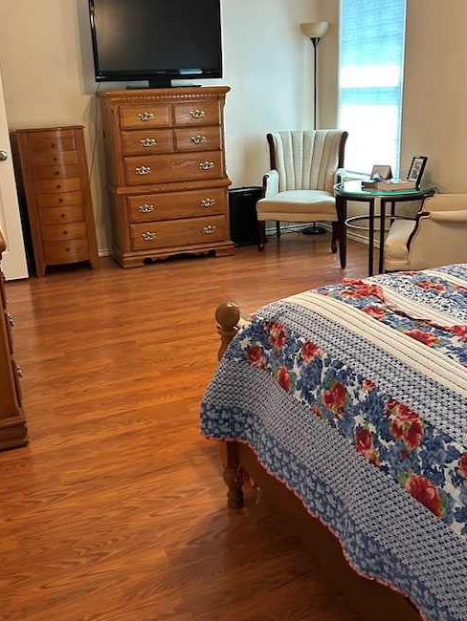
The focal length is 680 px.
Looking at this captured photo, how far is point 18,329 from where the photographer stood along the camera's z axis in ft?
13.4

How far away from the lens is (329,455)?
1646 millimetres

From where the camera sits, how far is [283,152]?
5837 mm

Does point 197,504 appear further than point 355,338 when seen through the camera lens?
Yes

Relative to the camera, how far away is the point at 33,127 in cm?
518

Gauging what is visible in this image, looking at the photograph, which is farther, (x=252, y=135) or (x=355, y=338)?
(x=252, y=135)

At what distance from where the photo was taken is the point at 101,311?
434 cm

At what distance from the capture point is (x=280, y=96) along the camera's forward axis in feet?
20.1

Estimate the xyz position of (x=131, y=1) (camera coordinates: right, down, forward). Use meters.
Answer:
(-0.78, -2.36, 5.11)

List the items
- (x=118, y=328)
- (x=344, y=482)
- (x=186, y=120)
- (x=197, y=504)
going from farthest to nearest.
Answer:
(x=186, y=120) → (x=118, y=328) → (x=197, y=504) → (x=344, y=482)

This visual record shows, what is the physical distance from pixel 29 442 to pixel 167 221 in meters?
2.93

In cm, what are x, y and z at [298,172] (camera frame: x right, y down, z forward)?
(56, -121, 589)

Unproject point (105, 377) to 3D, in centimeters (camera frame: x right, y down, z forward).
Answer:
(-64, 34, 338)

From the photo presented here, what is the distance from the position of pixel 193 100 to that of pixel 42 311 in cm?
210

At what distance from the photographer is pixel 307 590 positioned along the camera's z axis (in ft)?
6.46

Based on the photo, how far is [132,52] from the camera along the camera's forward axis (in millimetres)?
5206

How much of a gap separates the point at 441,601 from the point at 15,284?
14.1 feet

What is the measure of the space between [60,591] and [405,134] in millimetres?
4333

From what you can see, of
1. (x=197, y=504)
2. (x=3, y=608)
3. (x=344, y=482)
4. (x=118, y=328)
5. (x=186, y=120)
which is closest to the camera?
(x=344, y=482)

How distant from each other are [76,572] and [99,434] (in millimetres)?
842

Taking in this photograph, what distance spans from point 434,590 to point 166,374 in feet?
7.21

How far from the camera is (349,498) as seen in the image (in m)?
1.55
